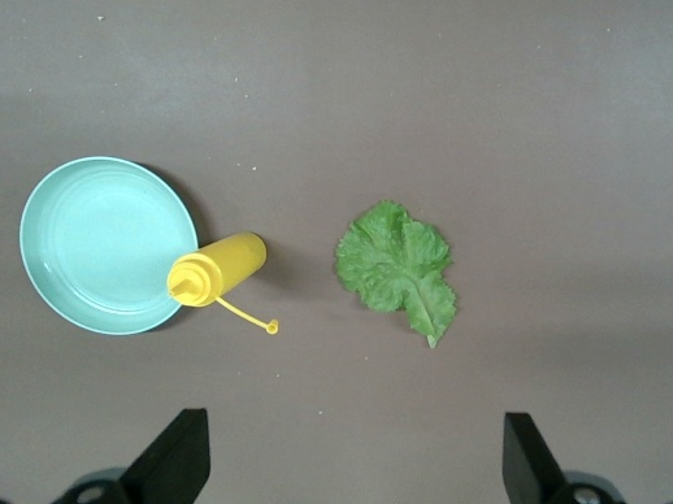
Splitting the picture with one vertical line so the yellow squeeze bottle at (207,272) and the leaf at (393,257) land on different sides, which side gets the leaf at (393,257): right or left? Right
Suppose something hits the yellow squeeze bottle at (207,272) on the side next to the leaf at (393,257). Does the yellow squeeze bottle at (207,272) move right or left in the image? Left
